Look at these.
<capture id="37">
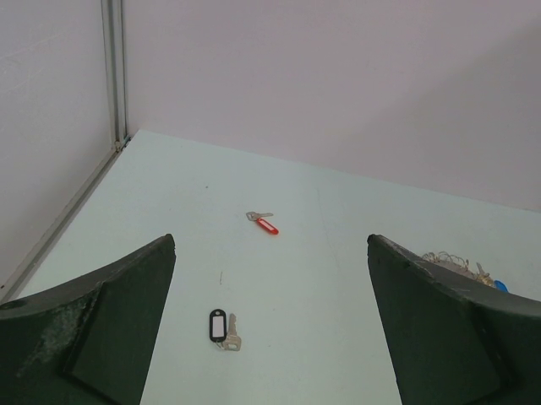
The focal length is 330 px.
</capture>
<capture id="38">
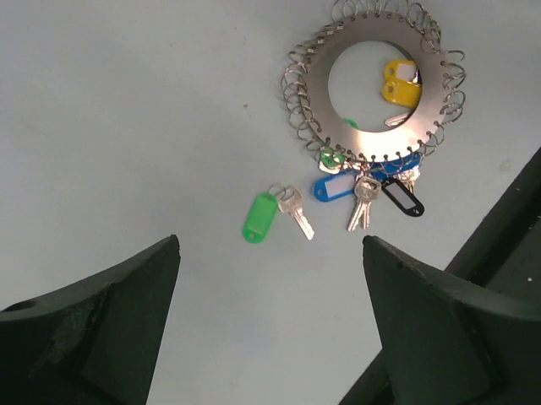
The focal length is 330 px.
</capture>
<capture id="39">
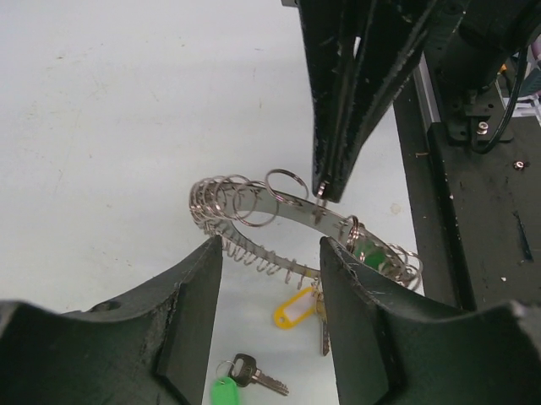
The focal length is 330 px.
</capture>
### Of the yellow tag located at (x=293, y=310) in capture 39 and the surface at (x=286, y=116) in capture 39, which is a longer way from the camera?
the surface at (x=286, y=116) in capture 39

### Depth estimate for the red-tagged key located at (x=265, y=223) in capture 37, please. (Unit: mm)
605 mm

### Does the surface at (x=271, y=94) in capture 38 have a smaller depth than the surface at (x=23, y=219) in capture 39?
yep

